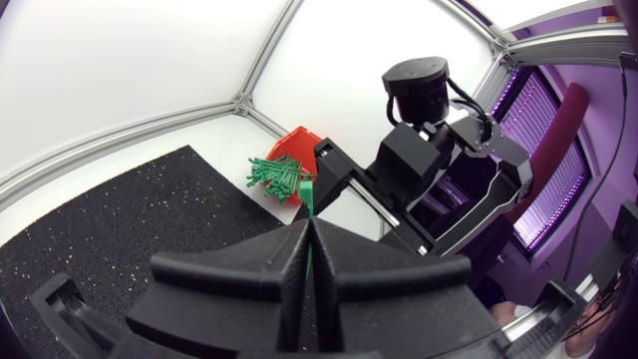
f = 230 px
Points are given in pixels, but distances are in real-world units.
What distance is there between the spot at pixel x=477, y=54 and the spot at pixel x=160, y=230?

Just about 98.2 centimeters.

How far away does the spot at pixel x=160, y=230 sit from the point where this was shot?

Estimated at 31.6 centimeters.

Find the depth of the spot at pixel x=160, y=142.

That's 48.9 centimeters.

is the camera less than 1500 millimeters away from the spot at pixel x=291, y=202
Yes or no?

Yes

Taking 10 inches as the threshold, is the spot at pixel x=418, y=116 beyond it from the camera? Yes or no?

No

